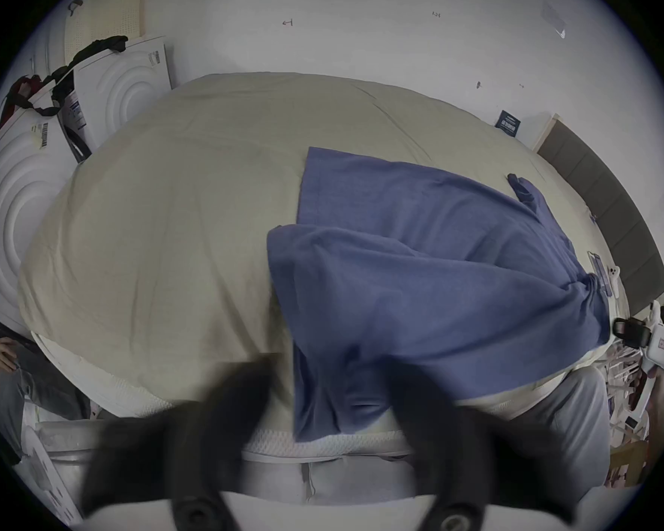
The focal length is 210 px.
Q: Who's farther from the camera here, point column 424, row 285 or point column 208, row 358?
(A) point column 208, row 358 (B) point column 424, row 285
A: B
Q: Which is nearer in depth, point column 208, row 266 or point column 425, row 104?
(A) point column 425, row 104 (B) point column 208, row 266
A: B
Q: Point column 168, row 331 or point column 433, row 135: which one is farther away from the camera?
(A) point column 433, row 135 (B) point column 168, row 331
A: A
Q: Find the depth of point column 416, row 133.
(A) 5.3 cm (B) 10.2 cm (C) 19.6 cm (D) 37.9 cm
A: D
